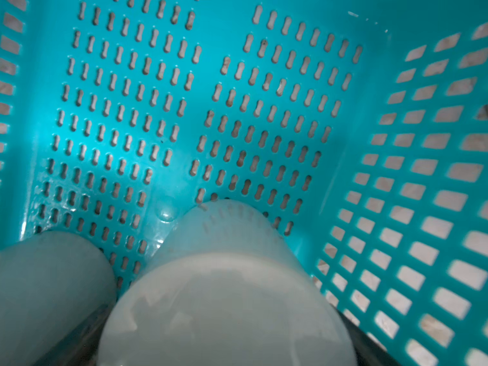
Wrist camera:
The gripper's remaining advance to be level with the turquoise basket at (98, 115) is 0.079 m.
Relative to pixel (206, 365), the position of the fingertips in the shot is higher.
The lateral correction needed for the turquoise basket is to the left.
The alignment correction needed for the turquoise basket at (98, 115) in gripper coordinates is 0.076 m to the left and 0.067 m up.
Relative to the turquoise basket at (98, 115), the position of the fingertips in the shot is lower.
